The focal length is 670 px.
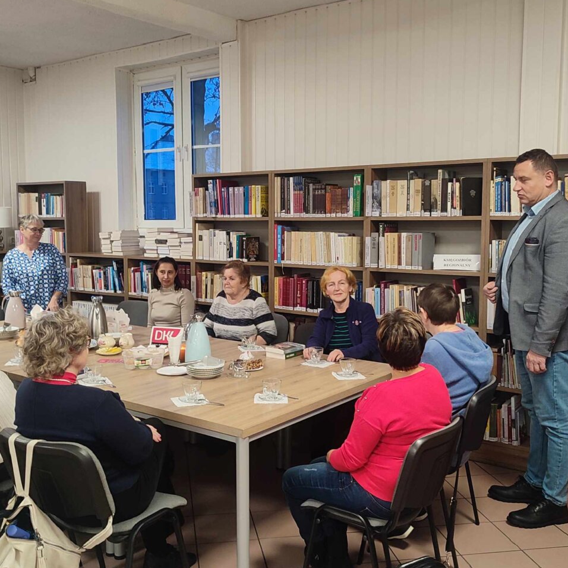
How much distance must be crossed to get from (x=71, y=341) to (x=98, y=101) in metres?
4.79

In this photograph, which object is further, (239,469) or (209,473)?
(209,473)

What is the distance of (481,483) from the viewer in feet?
12.9

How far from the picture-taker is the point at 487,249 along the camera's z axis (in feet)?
13.6

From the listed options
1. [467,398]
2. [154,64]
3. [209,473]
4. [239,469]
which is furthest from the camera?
[154,64]

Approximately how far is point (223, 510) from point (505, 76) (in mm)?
3186

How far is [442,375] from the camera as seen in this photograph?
3.04 meters

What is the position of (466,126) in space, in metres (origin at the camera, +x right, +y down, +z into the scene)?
(1.23, -1.06, 4.53)

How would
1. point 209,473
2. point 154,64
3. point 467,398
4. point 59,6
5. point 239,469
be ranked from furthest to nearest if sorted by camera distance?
point 154,64, point 59,6, point 209,473, point 467,398, point 239,469

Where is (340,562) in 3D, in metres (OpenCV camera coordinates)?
(0.23, 1.16, 2.80)

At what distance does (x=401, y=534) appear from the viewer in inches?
123

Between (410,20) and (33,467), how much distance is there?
12.8 feet

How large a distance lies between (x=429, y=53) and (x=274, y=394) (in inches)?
115

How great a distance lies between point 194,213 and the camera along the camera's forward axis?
556 cm

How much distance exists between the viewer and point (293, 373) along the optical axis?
10.8 ft

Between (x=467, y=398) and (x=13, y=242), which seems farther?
(x=13, y=242)

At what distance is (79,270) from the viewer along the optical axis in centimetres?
645

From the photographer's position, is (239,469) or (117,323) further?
(117,323)

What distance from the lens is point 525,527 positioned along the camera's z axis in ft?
11.1

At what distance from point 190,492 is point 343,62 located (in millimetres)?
3246

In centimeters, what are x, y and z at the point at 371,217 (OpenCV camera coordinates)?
(60, -46, 460)

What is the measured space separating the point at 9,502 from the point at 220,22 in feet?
13.7

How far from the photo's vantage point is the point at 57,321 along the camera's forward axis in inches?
94.9
